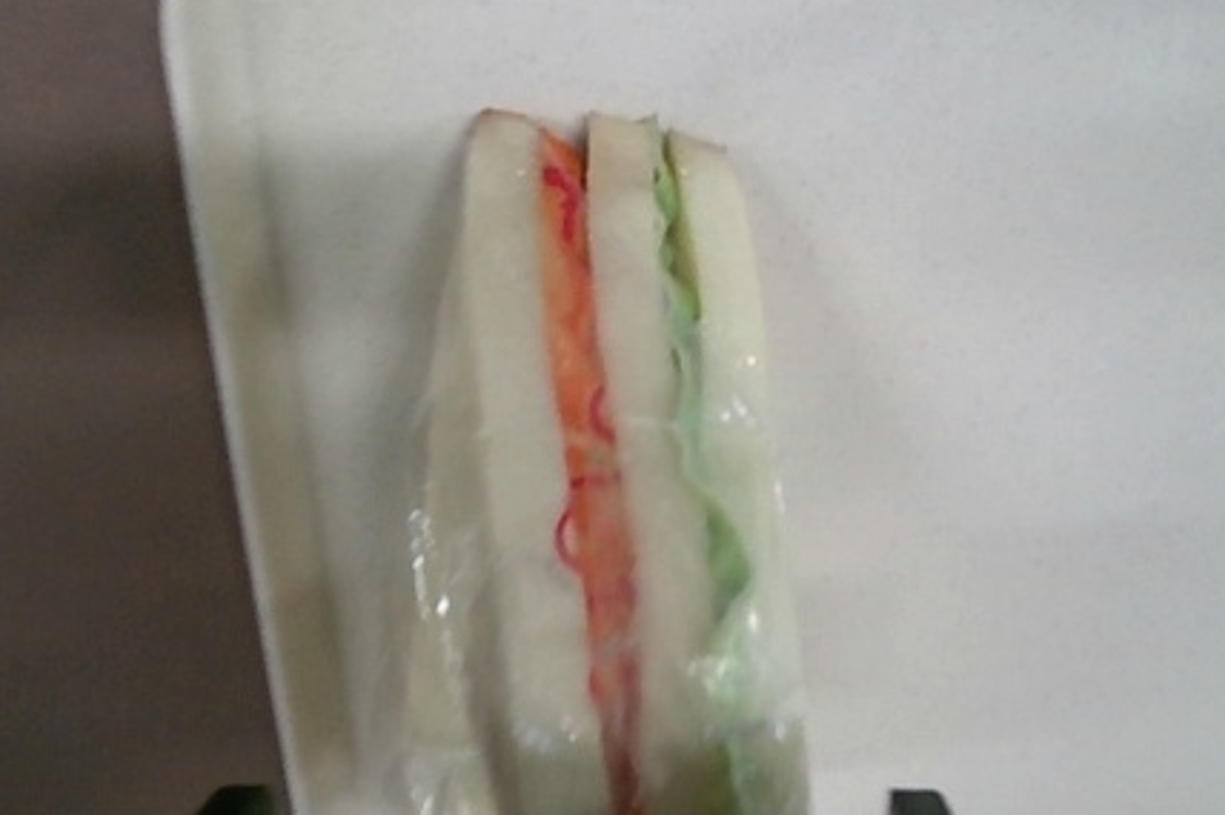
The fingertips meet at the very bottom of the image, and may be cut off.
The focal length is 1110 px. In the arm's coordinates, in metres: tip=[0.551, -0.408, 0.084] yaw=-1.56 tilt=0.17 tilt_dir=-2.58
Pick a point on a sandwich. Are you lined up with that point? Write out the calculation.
Sandwich: at (622, 670)
Spot straight below the gripper: (589, 810)
Error right in the image ≈ 0.005 m
Error up in the image ≈ 0.029 m
Image right, in the arm's axes = (cos(yaw), sin(yaw)) = (cos(-1.56), sin(-1.56)) = (0.011, -1.000)
Image up, in the arm's axes = (-sin(yaw), cos(yaw)) = (1.000, 0.011)
Move = error right × image right + error up × image up = 0.005 × (0.011, -1.000) + 0.029 × (1.000, 0.011) = (0.029, -0.005) m
Target = tip + move = (0.551, -0.408) + (0.029, -0.005) = (0.580, -0.413) m
Length of the move = √(0.029² + (-0.005)²) = 0.029 m
Lined up (within 0.02 m)? 0.029 ≥ 0.02, so no
